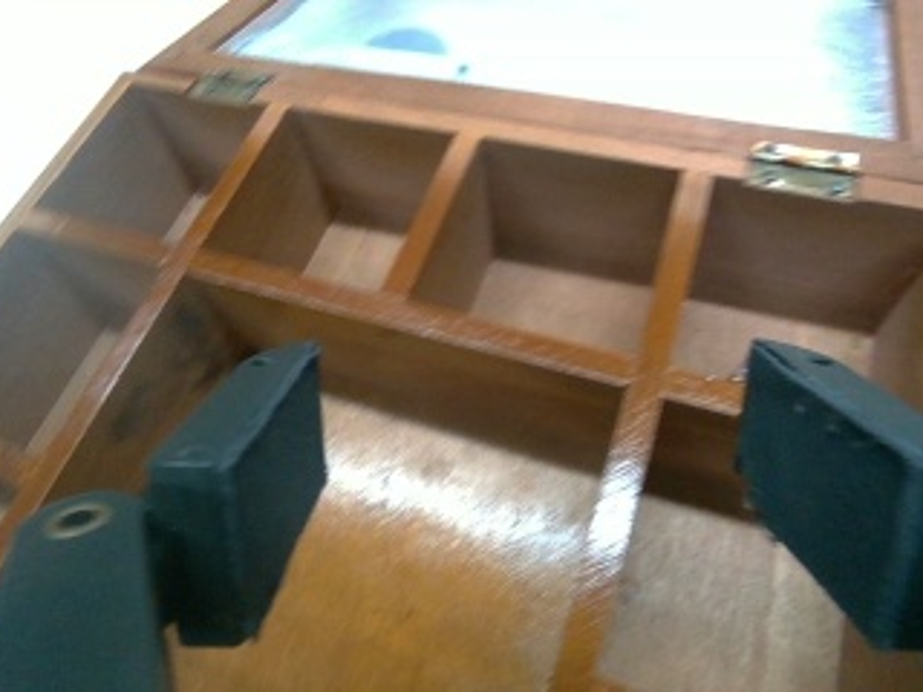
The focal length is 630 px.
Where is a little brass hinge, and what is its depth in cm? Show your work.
Location: (791, 168)
Endpoints: (750, 164), (859, 179)
Apparent size = sqrt((859 - 750)**2 + (179 - 164)**2) = 110 px
True size ~ 2.6 cm
Distance = focal length * true size / apparent size = 630 * 2.6 / 110 = 14.9 cm
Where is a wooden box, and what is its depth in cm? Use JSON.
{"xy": [529, 255], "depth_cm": 21.2}
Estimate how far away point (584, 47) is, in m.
0.272
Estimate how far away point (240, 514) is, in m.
0.068
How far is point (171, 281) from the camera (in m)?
0.168
